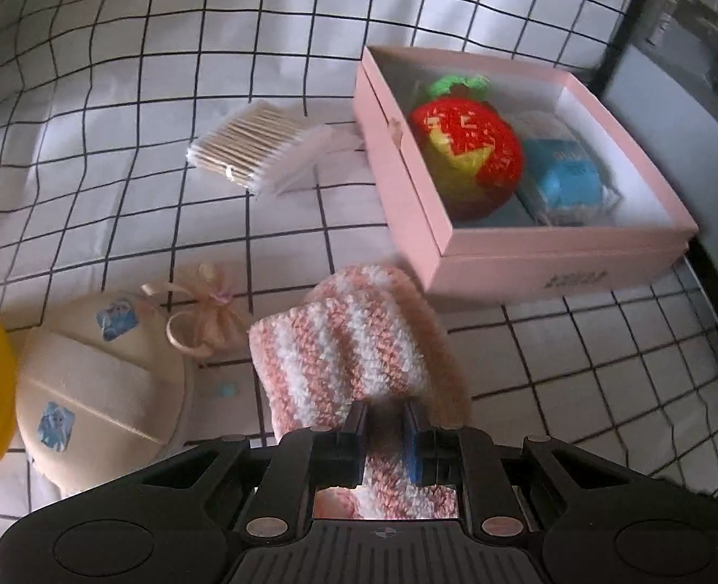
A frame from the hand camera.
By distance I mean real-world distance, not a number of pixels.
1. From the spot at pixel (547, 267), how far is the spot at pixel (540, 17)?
Roughly 24.9 centimetres
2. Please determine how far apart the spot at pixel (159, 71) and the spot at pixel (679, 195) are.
Roughly 43.4 centimetres
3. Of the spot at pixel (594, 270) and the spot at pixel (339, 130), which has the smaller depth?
The spot at pixel (594, 270)
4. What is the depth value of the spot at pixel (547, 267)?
Roughly 19.1 centimetres
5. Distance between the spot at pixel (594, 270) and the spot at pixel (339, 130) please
Roughly 21.2 centimetres
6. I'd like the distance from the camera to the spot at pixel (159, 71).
Roughly 25.6 centimetres
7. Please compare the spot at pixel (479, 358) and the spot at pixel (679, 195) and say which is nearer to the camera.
The spot at pixel (479, 358)
